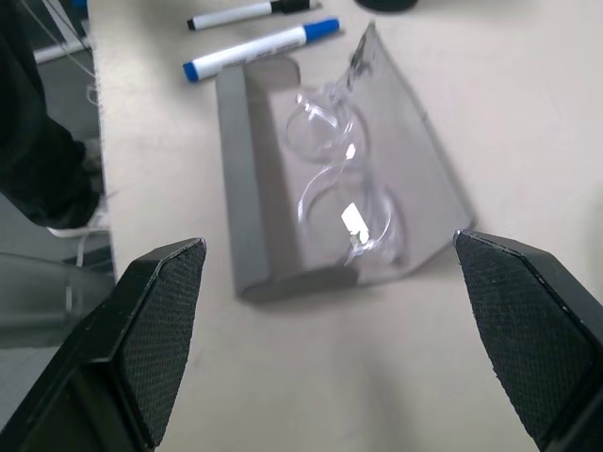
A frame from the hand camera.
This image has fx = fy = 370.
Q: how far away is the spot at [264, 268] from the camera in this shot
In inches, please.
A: 7.5 inches.
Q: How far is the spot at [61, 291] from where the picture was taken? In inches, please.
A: 16.4 inches.
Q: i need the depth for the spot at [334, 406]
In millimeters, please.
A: 162 millimeters.
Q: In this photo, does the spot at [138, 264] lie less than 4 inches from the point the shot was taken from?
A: Yep.
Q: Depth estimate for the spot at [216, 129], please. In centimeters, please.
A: 25.3 centimeters.
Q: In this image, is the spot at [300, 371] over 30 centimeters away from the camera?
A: Nope.
